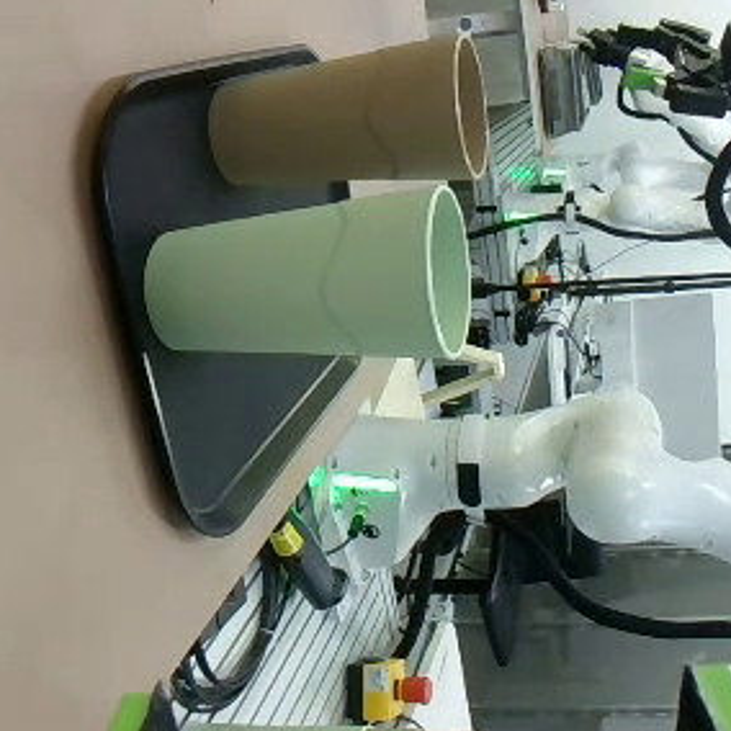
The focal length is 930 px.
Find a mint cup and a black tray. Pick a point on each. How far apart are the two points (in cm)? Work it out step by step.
Mint cup: pixel (361, 274), depth ≈ 41.8 cm
Black tray: pixel (230, 415), depth ≈ 59.7 cm
Offset across the image ≈ 12.3 cm
Depth offset = 59.7 - 41.8 = 17.9 cm
Straight-line distance = √(offset across the image² + depth offset²) = √(12.3² + 17.9²) = 21.7 cm
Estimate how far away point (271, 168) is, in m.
0.524
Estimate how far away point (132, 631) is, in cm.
44.6
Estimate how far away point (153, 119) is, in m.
0.474
